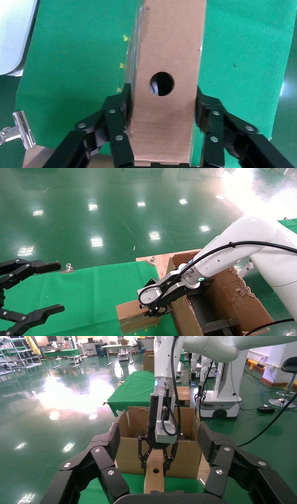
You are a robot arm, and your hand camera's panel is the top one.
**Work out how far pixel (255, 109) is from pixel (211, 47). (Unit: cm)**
Straight line: 18.1 centimeters.

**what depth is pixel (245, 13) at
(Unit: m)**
I'd estimate 0.395 meters.

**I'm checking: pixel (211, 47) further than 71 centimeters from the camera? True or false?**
false

